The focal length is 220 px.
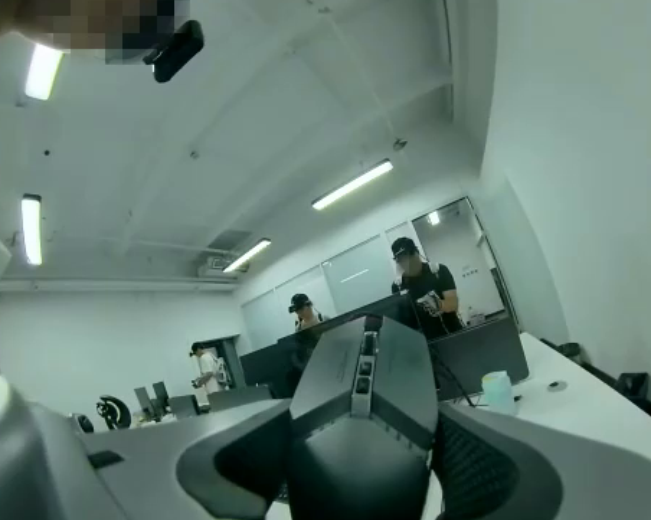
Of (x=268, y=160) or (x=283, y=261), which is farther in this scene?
(x=283, y=261)

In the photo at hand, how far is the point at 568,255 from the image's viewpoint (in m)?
1.056

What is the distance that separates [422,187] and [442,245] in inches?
36.21

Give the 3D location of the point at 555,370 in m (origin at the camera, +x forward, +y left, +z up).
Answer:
(0.417, -0.764, -0.349)

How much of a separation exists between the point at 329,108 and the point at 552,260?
2.894m

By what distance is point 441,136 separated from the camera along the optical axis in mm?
2893

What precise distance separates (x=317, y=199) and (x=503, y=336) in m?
2.726

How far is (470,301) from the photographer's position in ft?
8.955

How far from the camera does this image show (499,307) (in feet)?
8.213

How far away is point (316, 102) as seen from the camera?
237.1 cm

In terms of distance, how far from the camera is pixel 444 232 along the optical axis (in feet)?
9.854

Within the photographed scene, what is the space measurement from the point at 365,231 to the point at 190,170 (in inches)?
102.49

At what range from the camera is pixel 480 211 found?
2532 millimetres

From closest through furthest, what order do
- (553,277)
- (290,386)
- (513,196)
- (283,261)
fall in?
(290,386) → (553,277) → (513,196) → (283,261)

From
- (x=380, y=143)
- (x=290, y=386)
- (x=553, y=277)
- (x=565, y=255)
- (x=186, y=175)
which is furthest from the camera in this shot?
(x=380, y=143)

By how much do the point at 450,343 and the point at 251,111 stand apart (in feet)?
9.309

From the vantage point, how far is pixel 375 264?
329.4 cm

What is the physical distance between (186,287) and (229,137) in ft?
9.599

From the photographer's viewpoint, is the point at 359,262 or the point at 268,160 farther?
the point at 359,262

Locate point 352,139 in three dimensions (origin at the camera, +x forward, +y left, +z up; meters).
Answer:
(3.009, -0.329, 1.750)

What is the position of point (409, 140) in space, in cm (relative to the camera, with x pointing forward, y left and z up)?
(316.5, -125.4, 195.2)

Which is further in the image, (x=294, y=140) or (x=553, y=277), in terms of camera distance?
(x=294, y=140)

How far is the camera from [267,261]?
4.523 metres
